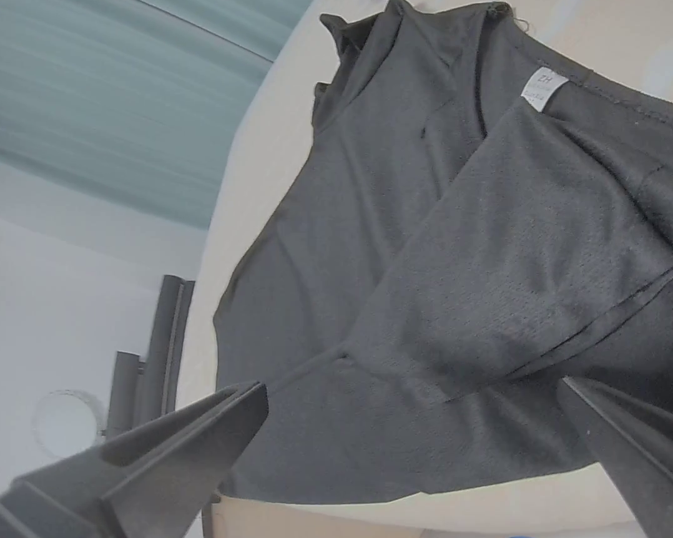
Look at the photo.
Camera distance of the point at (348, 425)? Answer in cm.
18.9 cm
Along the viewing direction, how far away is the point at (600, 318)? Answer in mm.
79 mm
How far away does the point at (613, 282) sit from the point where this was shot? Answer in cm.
7.6 cm
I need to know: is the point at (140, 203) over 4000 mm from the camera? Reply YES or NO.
NO
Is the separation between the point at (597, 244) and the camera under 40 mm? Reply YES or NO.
NO
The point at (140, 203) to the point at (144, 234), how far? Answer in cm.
24.6 cm
